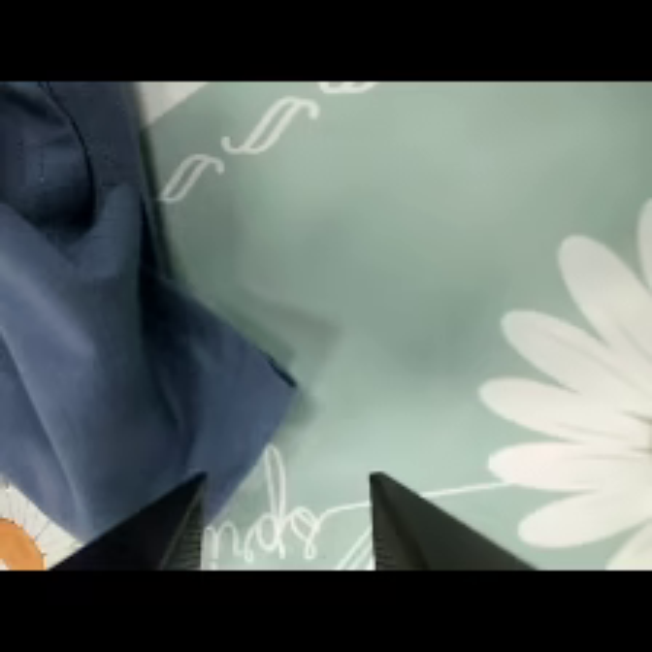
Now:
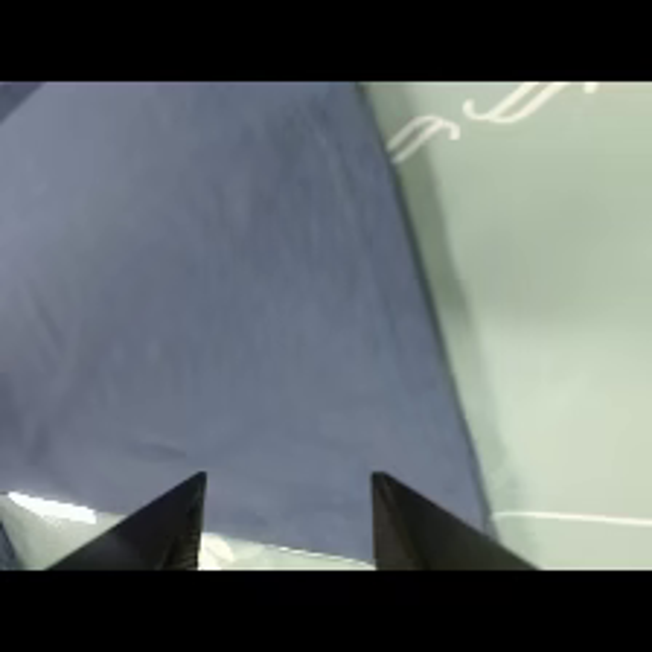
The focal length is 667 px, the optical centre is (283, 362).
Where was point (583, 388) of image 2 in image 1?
[378, 375]
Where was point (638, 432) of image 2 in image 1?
[428, 406]
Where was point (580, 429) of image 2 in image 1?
[384, 413]
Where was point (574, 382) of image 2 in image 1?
[370, 371]
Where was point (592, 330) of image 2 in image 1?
[372, 320]
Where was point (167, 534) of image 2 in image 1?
on the gripper
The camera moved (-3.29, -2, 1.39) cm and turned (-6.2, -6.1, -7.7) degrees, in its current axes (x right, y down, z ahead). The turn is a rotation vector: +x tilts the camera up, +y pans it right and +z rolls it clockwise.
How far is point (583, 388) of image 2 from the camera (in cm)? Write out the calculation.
Match in image 1: (378, 375)
Lens distortion: small
With the camera's turn undone = (378, 375) rotated by (6.2, 6.1, 7.7) degrees = (454, 320)
Disparity in x = 454 - 583 = -129 px
Pixels from centre = 454 - 283 = 171 px
Depth = (focal length * move right - pixels from centre * move ahead) / disparity = (667 * (-3.29) - 171 * 1.39) / (-129) = (-2194.43 - 237.69) / (-129) = -2432.12 / (-129) = 18.9 cm
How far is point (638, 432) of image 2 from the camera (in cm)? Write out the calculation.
Match in image 1: (428, 406)
Lens distortion: small
With the camera's turn undone = (428, 406) rotated by (6.2, 6.1, 7.7) degrees = (501, 359)
Disparity in x = 501 - 638 = -137 px
Pixels from centre = 501 - 283 = 218 px
Depth = (focal length * move right - pixels from centre * move ahead) / disparity = (667 * (-3.29) - 218 * 1.39) / (-137) = (-2194.43 - 303.02) / (-137) = -2497.45 / (-137) = 18.2 cm
